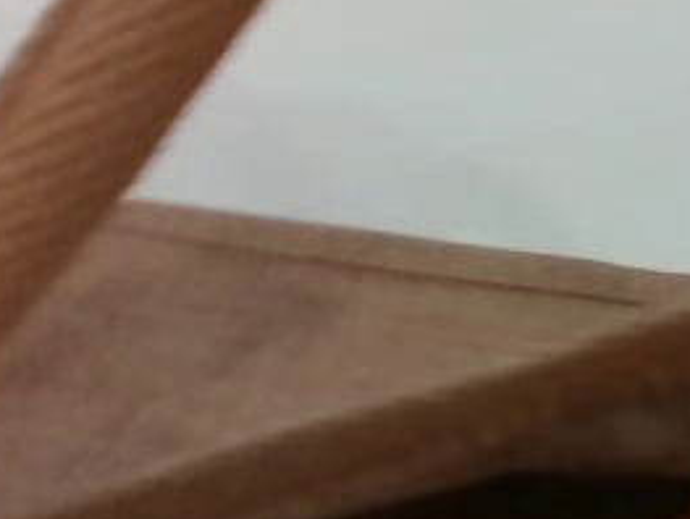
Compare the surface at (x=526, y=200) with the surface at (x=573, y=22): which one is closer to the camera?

It looks like the surface at (x=526, y=200) is nearer.

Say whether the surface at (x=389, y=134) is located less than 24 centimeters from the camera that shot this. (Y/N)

N

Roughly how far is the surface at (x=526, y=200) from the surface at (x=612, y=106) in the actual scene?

About 5.7 centimeters apart.

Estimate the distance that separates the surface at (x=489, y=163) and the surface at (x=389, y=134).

They're about 3.3 centimeters apart.

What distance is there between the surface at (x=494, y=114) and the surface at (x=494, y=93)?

About 1.2 centimeters, straight-line.

